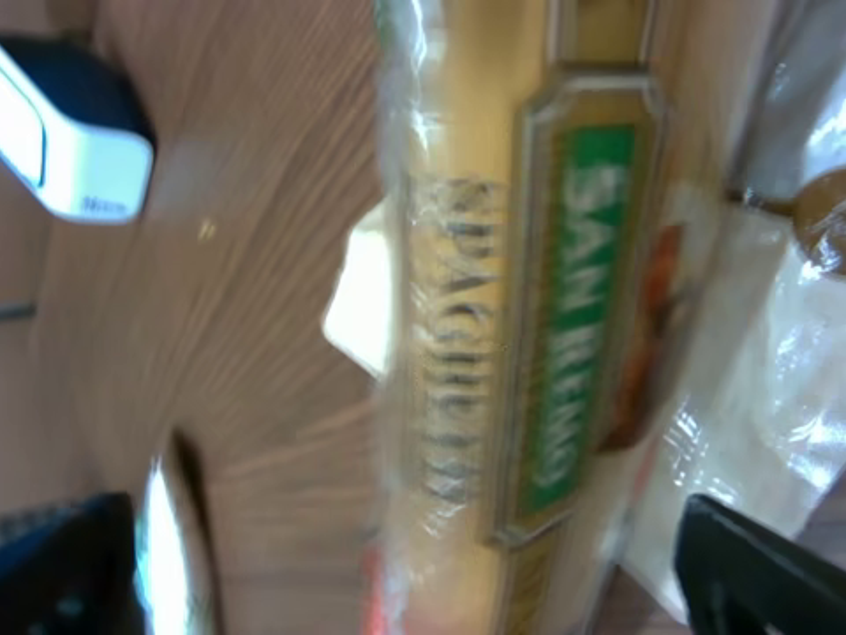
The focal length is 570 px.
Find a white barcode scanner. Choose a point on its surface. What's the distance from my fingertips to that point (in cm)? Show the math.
Where the fingertips would meet: at (402, 525), depth ~ 9.5 cm
White barcode scanner: at (62, 122), depth ~ 36.9 cm
Forward = object depth - fingertip depth = 36.9 - 9.5 = 27.4 cm
Right of the fingertips ~ -22.2 cm
Down from the fingertips ~ -16.0 cm
Distance = sqrt(forward**2 + right**2 + down**2) = sqrt(27.4**2 + (-22.2)**2 + (-16.0)**2) = 38.7 cm
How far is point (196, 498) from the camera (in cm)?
46.0
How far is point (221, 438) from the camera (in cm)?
40.1
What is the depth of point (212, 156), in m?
0.34
